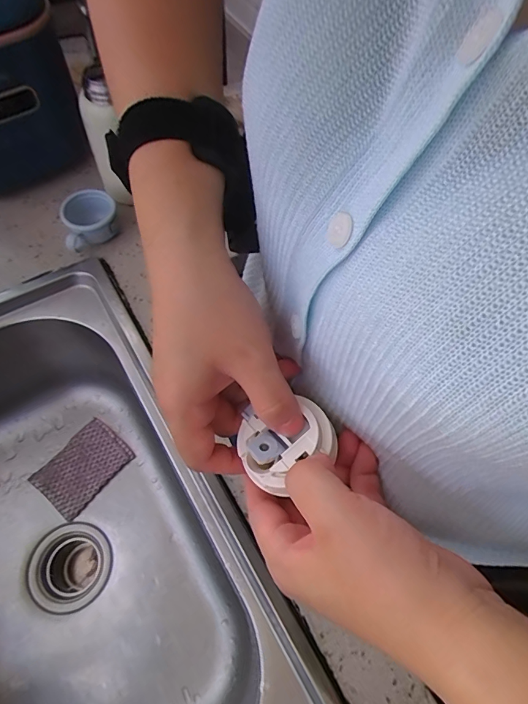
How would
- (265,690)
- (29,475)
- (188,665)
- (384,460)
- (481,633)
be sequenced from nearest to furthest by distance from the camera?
(481,633)
(384,460)
(265,690)
(188,665)
(29,475)

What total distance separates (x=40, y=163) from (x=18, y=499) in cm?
51.8

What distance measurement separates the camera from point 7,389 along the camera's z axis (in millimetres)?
603

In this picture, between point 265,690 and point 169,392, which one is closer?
point 169,392

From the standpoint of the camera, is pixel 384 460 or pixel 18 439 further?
pixel 18 439

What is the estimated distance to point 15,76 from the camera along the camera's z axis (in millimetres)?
505

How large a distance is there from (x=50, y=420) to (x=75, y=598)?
0.258m

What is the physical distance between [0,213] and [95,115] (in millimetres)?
208

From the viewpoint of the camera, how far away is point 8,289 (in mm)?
519

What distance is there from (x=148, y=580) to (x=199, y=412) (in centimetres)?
46.7

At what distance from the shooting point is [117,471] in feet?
2.032

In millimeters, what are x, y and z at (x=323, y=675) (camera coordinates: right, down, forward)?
(52, 279, 355)

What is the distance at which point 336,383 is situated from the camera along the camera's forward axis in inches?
9.16

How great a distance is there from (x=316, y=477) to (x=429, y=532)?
0.090 m

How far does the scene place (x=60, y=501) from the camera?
595mm

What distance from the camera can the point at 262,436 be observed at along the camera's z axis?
217 mm

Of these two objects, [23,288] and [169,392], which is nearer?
[169,392]

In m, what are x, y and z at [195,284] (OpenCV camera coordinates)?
(-0.032, -0.031, 0.191)

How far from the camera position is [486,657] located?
0.136 m

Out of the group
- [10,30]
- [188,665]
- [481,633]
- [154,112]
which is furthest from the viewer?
[188,665]

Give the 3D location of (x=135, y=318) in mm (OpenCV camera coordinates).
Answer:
(-162, -43, 517)

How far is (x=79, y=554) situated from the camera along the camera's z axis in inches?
24.92

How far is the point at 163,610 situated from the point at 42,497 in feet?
0.778
